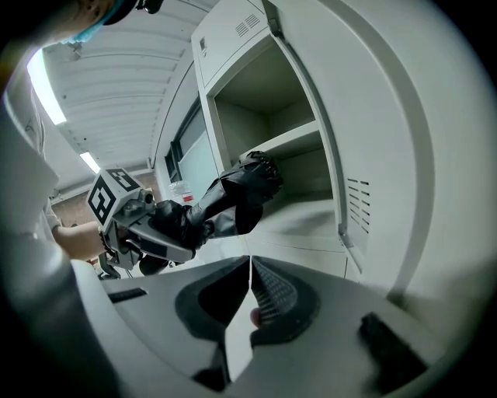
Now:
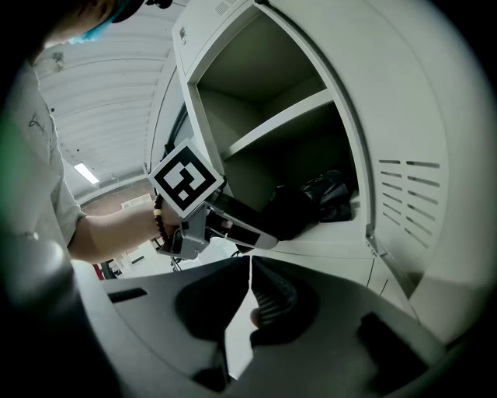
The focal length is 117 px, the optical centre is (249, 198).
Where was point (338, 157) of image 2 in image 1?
hidden
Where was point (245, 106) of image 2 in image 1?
[253, 117]
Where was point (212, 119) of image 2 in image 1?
[225, 129]
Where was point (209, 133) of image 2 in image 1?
[223, 142]
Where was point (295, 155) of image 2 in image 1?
[295, 164]
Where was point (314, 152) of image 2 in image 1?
[312, 163]
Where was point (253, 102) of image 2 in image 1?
[261, 113]
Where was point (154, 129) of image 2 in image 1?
[162, 126]
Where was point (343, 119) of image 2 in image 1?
[325, 147]
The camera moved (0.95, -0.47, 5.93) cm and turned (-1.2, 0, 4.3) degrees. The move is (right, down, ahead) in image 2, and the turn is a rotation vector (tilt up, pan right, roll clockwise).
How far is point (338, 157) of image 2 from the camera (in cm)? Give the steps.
In image 1: hidden, so can't triangulate
Depth by eye ≈ 39.2 cm
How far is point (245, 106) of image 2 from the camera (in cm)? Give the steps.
In image 1: (253, 117)
Lens distortion: too large to triangulate
Depth by eye ≈ 41.6 cm
